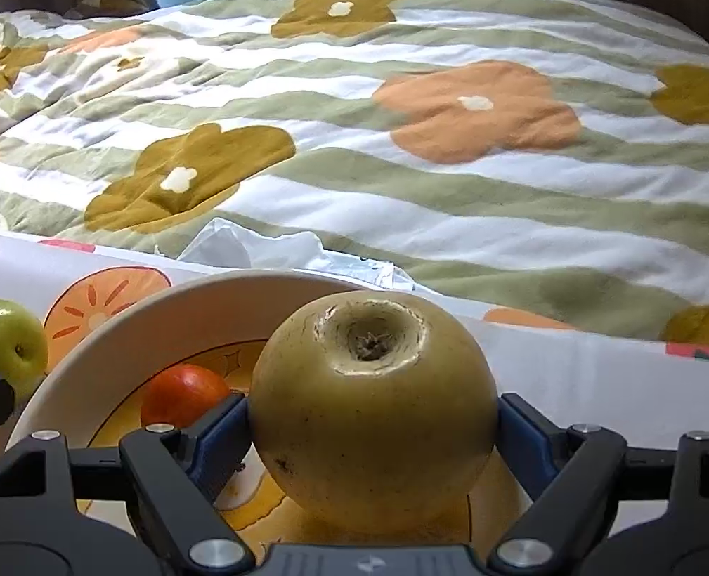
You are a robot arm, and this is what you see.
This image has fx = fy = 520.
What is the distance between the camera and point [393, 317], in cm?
12.4 cm
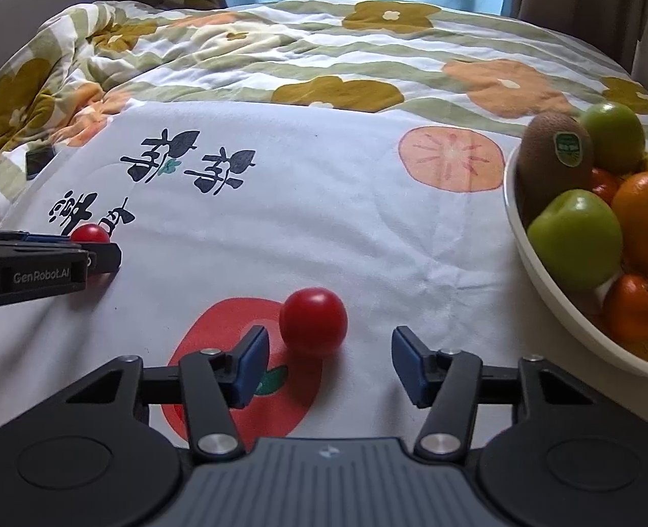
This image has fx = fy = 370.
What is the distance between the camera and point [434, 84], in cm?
66.8 cm
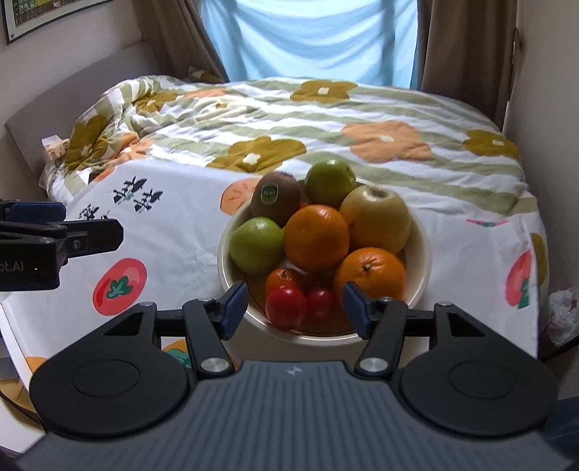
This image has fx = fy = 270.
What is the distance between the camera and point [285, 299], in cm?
19.6 cm
